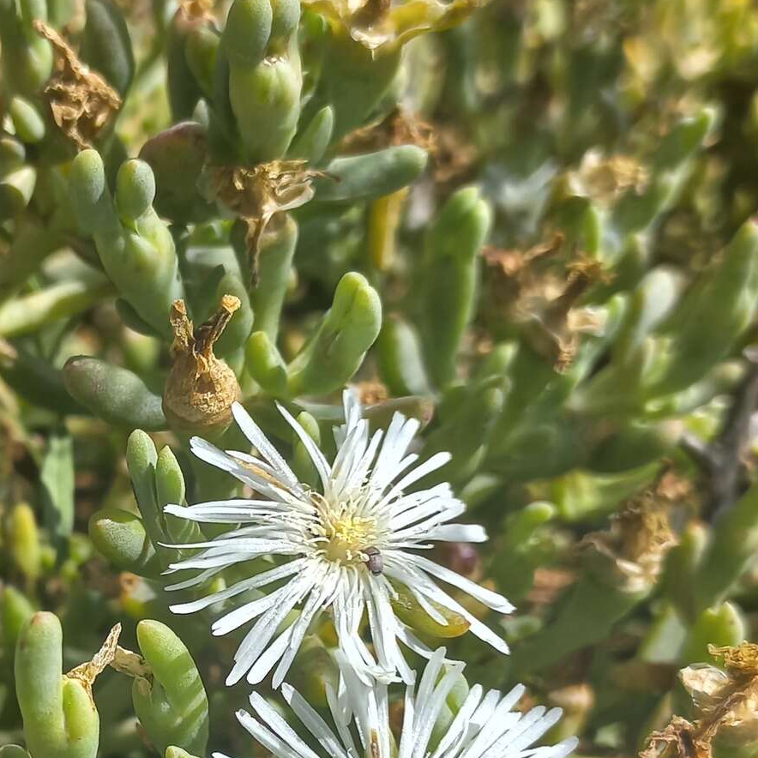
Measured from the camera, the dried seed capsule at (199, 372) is 16 centimeters away.
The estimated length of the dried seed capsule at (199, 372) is 1 centimeter.
